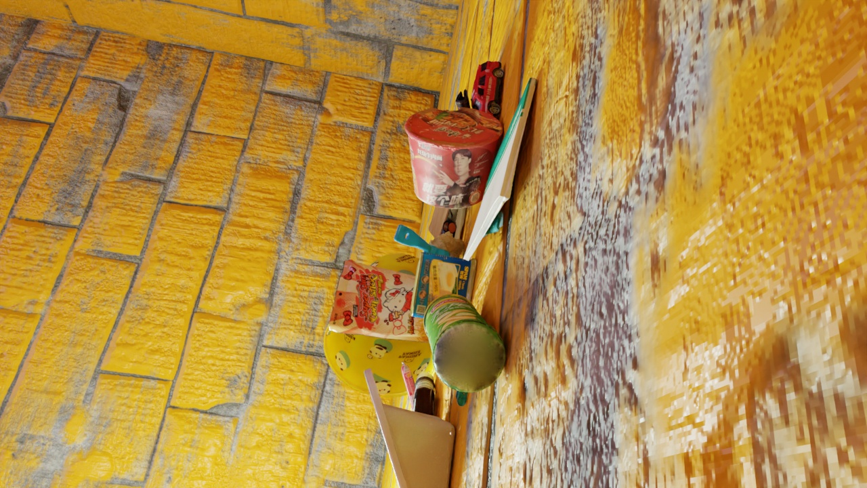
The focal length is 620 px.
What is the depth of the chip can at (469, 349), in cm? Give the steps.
Edges: (463, 297), (463, 392)
True size parallel to the image plane ≈ 10.7 cm
Apparent size = 392 - 297 = 95 px
Depth = focal length * true size / apparent size = 620 * 10.7 / 95 = 69.8 cm
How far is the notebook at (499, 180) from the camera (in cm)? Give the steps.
Edges: (530, 78), (473, 254)
True size parallel to the image plane ≈ 22.1 cm
Apparent size = sqrt((530 - 473)^2 + (254 - 78)^2) = 185 px
Depth = focal length * true size / apparent size = 620 * 22.1 / 185 = 74.1 cm
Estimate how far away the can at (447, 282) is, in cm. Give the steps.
Edges: (431, 254), (422, 317)
True size parallel to the image plane ≈ 9.6 cm
Apparent size = sqrt((431 - 422)^2 + (317 - 254)^2) = 64 px
Depth = focal length * true size / apparent size = 620 * 9.6 / 64 = 93.0 cm
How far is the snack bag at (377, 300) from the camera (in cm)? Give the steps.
Edges: (328, 322), (422, 322)
True size parallel to the image plane ≈ 15.9 cm
Apparent size = 422 - 328 = 94 px
Depth = focal length * true size / apparent size = 620 * 15.9 / 94 = 104.9 cm
